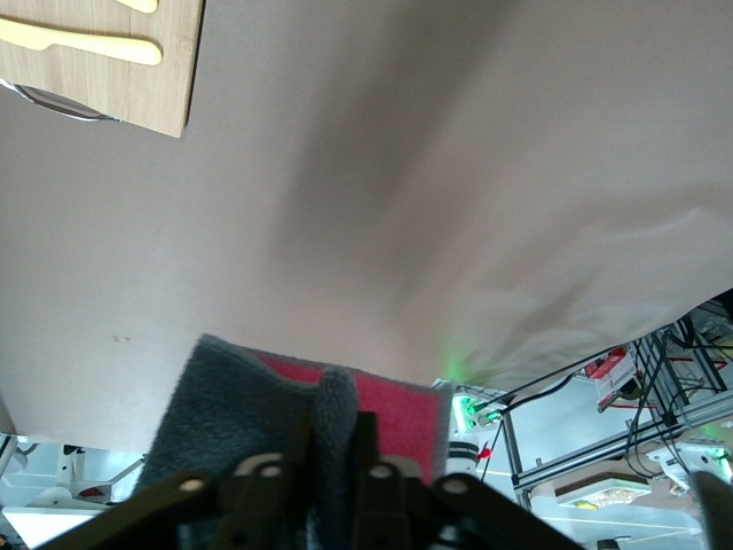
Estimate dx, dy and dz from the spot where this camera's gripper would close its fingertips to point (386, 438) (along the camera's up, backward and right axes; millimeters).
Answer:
(-2, -5, 17)

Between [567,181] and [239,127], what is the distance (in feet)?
1.326

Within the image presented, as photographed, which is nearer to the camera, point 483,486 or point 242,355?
point 483,486

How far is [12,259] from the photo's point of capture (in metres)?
0.655

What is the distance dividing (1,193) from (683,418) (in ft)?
5.609

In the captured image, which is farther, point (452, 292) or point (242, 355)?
point (452, 292)

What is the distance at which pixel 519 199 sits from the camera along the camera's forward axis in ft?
1.911

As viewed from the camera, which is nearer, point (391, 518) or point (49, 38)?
point (391, 518)

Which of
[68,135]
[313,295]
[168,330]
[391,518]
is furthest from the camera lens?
[168,330]

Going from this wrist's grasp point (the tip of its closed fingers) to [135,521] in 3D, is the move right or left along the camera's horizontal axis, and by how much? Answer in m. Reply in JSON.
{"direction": "left", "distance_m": 0.040}

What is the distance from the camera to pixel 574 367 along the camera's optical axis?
3.141ft

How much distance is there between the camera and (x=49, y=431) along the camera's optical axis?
1199 millimetres

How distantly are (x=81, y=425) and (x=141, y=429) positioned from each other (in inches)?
5.95

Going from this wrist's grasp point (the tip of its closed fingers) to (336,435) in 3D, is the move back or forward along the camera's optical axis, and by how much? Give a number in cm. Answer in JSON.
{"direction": "back", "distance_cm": 3.0}

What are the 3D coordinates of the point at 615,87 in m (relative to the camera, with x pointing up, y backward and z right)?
(0.199, -0.462, 0.259)

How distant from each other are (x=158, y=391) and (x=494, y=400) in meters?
0.796

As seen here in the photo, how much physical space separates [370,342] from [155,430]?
0.747 metres

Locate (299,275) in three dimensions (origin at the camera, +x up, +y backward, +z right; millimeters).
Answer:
(2, -696, -110)

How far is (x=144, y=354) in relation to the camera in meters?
0.880

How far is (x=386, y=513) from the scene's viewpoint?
94 mm

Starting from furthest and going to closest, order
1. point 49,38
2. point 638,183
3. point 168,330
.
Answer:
point 168,330 → point 638,183 → point 49,38

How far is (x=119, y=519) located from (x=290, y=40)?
42.8 centimetres

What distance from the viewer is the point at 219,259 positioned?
2.171 feet

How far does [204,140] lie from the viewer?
1.650ft

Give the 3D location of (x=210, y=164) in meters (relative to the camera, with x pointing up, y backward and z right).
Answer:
(0.135, -0.530, -0.191)

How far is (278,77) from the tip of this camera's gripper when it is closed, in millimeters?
395

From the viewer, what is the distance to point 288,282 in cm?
70.9
